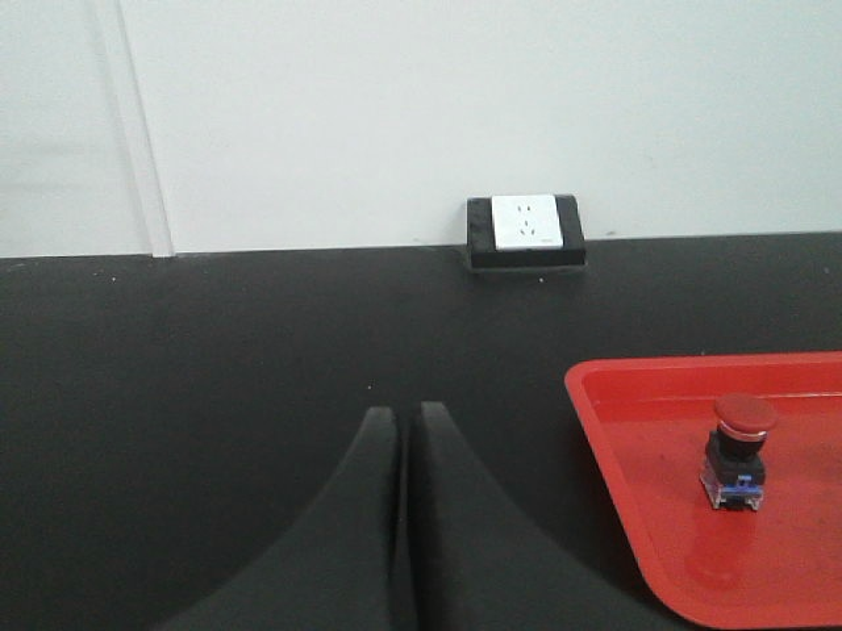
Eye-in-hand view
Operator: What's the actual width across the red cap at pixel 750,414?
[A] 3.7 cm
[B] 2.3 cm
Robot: A
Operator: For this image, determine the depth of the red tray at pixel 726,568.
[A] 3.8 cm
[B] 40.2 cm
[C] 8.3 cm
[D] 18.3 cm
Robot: B
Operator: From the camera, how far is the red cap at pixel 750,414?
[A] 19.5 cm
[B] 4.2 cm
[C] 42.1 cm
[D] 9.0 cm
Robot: C
